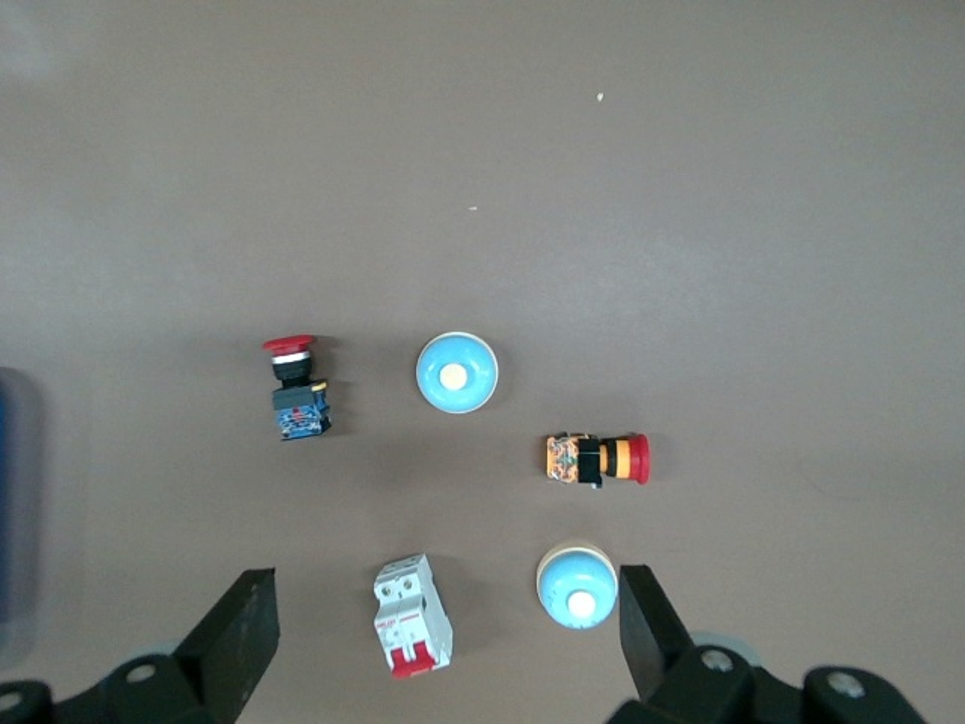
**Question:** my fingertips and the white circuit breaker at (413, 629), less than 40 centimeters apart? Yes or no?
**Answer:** Yes.

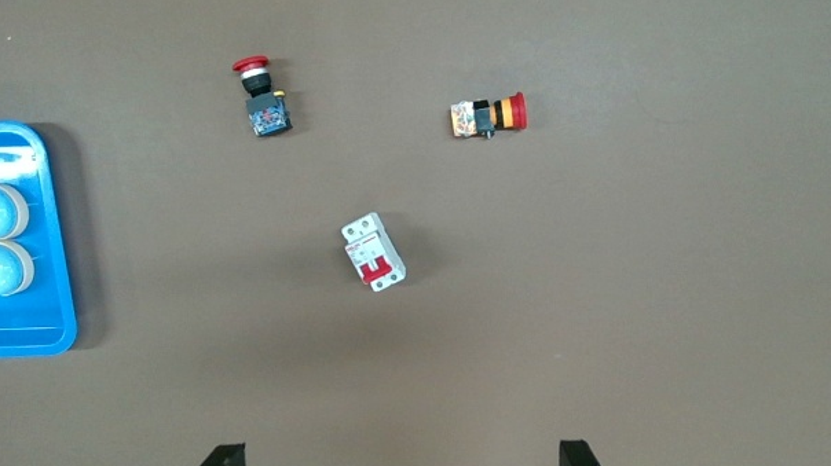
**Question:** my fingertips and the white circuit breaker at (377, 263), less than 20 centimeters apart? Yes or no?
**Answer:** No.

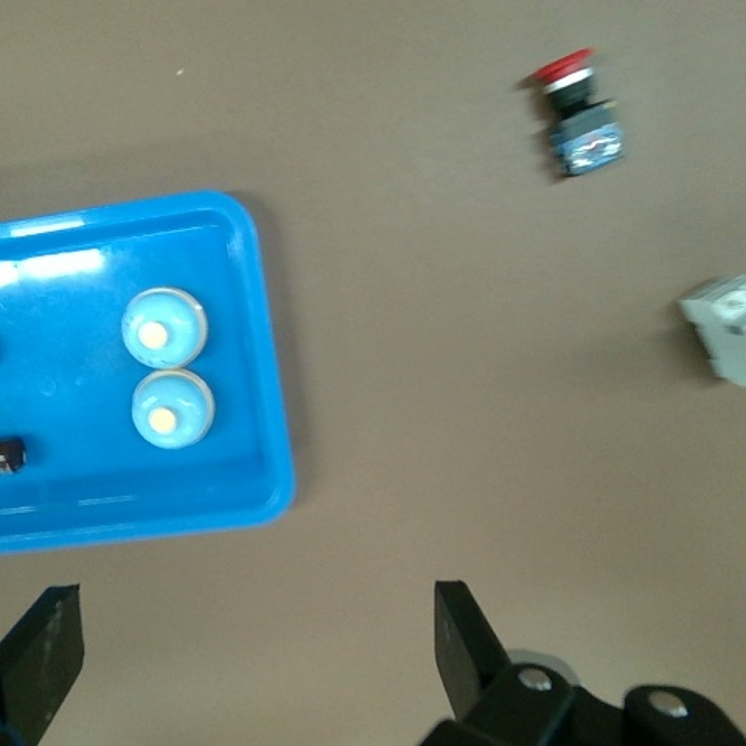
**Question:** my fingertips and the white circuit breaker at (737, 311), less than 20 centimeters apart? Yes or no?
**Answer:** No.

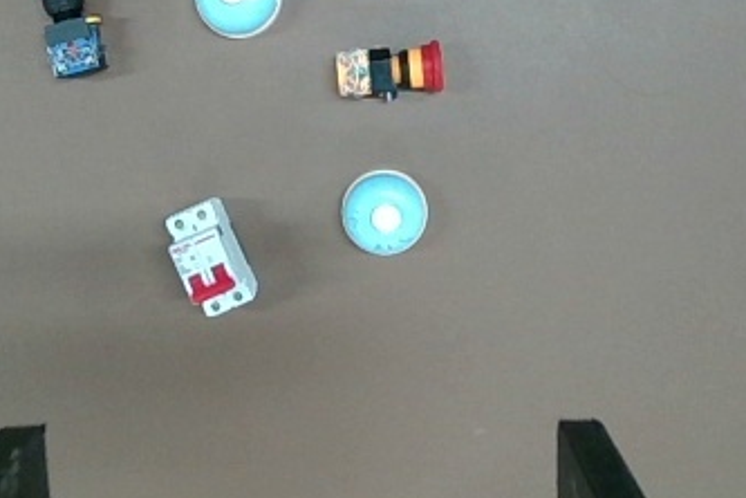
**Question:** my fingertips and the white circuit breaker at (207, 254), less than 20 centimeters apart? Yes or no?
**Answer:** No.

